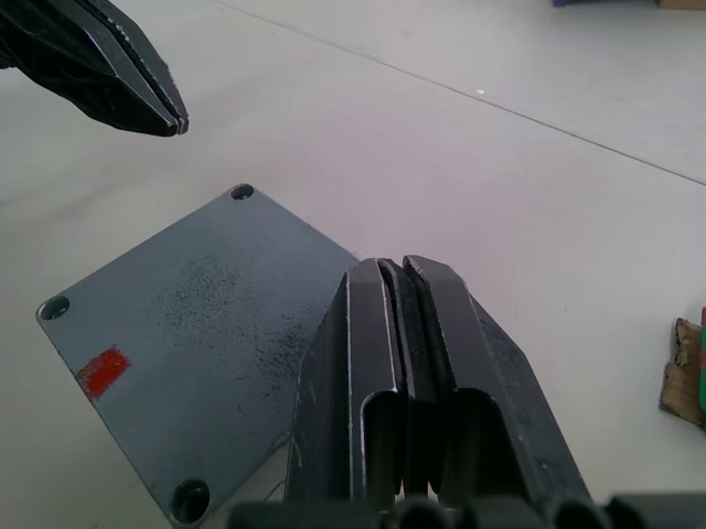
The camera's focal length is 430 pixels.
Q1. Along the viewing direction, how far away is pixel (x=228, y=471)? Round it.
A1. Approximately 3 in.

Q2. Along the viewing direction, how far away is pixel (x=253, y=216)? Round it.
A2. Approximately 5 in.

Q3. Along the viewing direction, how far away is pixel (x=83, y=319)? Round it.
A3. Approximately 4 in.

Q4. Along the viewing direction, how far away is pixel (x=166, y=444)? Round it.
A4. Approximately 3 in.

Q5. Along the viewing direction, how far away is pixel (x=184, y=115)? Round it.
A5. Approximately 5 in.

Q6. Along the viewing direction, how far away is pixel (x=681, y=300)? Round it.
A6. Approximately 6 in.

